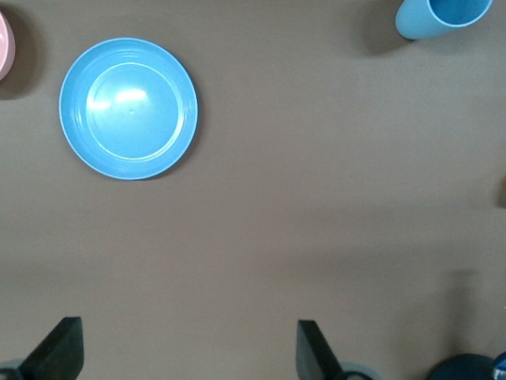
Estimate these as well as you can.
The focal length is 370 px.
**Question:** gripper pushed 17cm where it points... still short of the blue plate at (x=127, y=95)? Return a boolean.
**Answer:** True

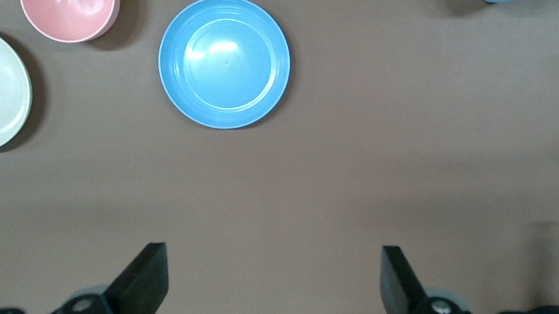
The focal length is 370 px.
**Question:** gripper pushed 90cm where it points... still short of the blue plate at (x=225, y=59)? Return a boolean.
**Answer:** False

